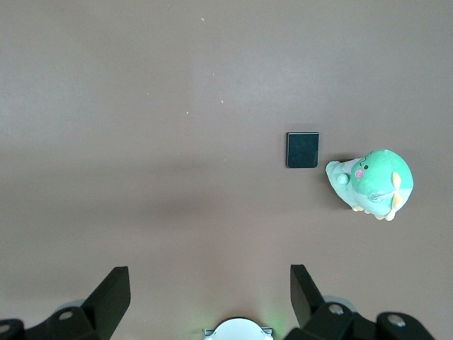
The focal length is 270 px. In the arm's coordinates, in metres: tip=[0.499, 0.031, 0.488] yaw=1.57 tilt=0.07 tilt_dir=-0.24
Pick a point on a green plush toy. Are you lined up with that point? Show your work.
Green plush toy: at (371, 183)
Spot straight below the gripper: (224, 159)
Gap right in the image ~ 0.268 m
Gap up in the image ~ -0.024 m
Image right, in the arm's axes = (cos(yaw), sin(yaw)) = (cos(1.57), sin(1.57)) = (0.001, 1.000)
Image up, in the arm's axes = (-sin(yaw), cos(yaw)) = (-1.000, 0.001)
Move = gap right * image right + gap up * image up = 0.268 * (0.001, 1.000) + (-0.024) * (-1.000, 0.001) = (0.024, 0.268) m
New position = tip + move = (0.499, 0.031) + (0.024, 0.268) = (0.523, 0.299) m
Length of the move = sqrt(0.024**2 + 0.268**2) = 0.269 m
Lined up (within 0.02 m)? 0.269 >= 0.02, so no
